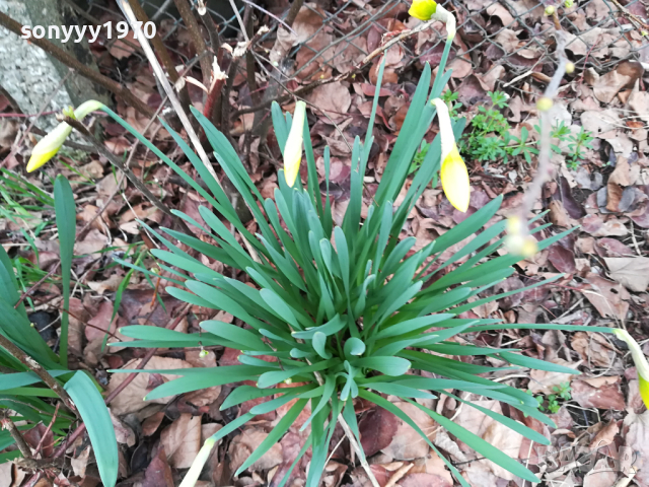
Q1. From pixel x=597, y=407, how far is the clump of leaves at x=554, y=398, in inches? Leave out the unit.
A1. 2.4

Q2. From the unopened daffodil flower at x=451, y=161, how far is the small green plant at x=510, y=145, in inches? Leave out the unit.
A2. 18.1

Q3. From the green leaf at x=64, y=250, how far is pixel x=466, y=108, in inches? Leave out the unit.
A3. 23.6

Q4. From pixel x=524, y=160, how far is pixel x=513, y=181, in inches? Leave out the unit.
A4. 1.5

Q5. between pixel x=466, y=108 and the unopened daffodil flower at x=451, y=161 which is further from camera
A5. pixel x=466, y=108

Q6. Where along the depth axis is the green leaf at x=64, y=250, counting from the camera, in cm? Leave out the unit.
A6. 48.8

